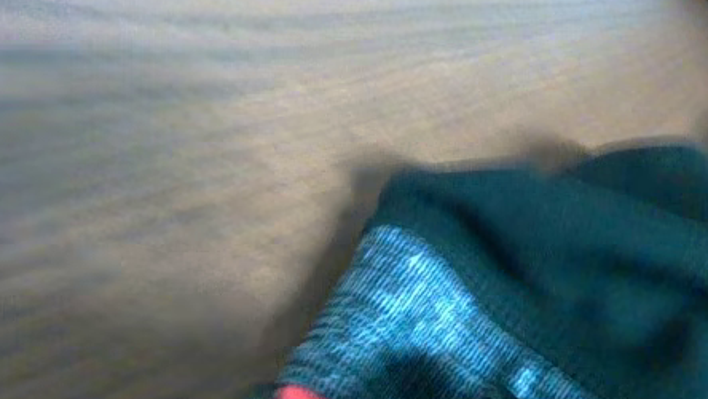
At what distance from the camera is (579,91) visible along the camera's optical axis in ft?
0.69

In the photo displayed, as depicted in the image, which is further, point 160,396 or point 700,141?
point 700,141

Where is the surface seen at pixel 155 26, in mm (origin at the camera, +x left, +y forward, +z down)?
(53, 144, -46)

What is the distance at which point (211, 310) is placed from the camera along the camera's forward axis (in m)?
0.11

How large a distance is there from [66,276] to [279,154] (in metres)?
0.06

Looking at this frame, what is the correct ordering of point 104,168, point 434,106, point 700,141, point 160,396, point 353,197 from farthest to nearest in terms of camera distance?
point 700,141 > point 434,106 > point 353,197 > point 104,168 > point 160,396

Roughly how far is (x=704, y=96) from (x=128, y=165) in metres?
0.27

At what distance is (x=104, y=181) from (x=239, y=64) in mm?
52

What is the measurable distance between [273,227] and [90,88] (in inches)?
2.13

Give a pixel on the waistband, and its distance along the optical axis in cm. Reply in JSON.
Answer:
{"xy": [423, 321], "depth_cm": 11.4}

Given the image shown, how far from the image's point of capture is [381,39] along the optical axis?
0.583ft

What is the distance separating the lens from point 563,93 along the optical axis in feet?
0.67

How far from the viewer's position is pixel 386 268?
116mm

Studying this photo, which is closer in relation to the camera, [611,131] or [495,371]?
[495,371]

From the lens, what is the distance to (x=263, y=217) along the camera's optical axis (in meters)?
0.12

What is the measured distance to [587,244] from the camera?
0.440 ft

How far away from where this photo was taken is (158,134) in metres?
0.13

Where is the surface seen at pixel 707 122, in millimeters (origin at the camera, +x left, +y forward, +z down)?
(-171, 242, -37)
